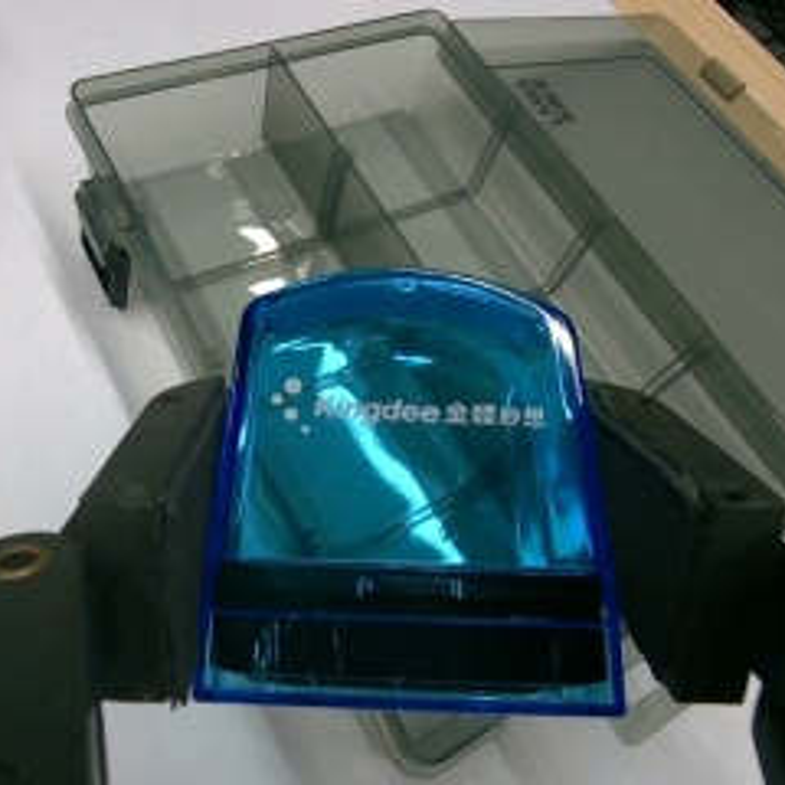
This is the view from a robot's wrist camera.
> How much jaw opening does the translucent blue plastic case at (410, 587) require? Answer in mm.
43 mm.
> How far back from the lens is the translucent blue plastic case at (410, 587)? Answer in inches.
2.9 in.
